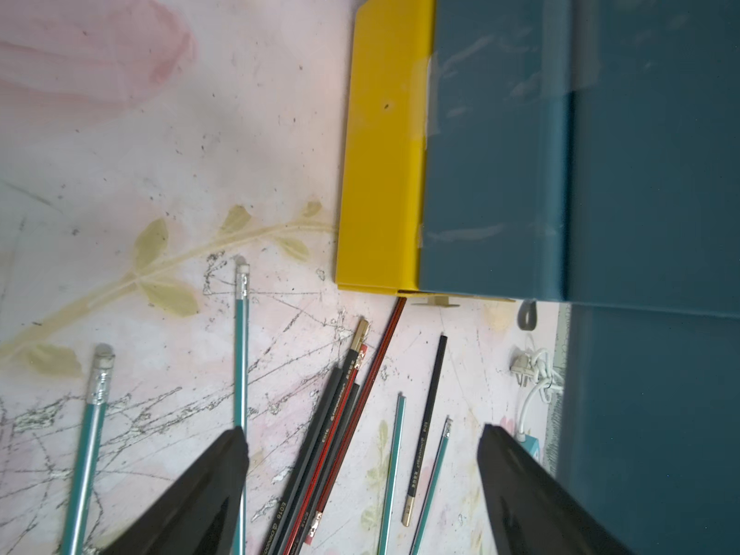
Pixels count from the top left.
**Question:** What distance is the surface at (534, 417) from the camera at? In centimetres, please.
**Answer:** ~58.5 centimetres

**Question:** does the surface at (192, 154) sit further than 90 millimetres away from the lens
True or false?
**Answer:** True

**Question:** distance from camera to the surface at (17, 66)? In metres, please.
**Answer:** ~0.119 metres

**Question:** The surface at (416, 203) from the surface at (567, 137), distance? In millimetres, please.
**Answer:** ~77 millimetres

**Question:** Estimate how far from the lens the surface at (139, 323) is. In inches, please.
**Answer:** ~6.0 inches

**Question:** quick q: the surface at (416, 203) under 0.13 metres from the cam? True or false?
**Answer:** False

